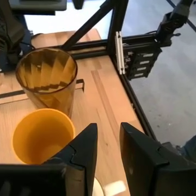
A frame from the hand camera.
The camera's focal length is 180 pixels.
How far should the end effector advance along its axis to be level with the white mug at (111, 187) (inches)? 10.0in.
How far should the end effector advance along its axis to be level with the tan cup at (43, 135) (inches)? 6.4in.
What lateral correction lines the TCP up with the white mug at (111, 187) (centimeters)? From here, 3.6cm to the right.
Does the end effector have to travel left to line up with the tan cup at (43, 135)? yes
